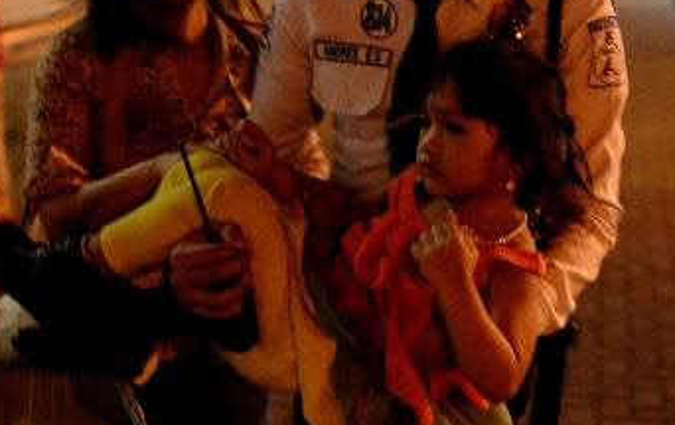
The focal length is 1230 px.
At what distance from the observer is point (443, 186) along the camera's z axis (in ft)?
6.13

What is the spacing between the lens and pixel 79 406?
90.9 inches

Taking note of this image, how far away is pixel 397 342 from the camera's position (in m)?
1.89

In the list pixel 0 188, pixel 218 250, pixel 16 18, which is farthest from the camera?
pixel 16 18

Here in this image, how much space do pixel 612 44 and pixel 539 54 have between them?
132mm

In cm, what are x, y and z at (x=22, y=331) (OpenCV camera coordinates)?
(-55, 21, 221)

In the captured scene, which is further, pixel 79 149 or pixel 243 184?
pixel 79 149

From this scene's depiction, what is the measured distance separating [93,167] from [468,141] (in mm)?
1082

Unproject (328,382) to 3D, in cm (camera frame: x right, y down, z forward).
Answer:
(-1, 27, 199)

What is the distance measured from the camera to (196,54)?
274 cm

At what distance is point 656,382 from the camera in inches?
199

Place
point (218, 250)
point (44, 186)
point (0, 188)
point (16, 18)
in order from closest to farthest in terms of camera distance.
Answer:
point (218, 250)
point (44, 186)
point (0, 188)
point (16, 18)

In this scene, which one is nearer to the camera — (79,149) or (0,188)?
(79,149)

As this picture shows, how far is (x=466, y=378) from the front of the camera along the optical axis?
189cm

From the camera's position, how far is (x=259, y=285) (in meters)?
1.96

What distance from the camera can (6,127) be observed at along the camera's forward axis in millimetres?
10257

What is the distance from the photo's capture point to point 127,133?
266cm

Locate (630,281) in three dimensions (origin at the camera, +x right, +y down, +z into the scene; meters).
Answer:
(1.54, 0.37, 6.39)

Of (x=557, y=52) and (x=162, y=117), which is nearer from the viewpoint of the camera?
(x=557, y=52)

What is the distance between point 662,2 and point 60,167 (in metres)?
22.6

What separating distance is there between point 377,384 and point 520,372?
24 centimetres

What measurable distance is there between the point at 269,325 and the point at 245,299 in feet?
0.18

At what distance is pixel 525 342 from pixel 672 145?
8.43 metres
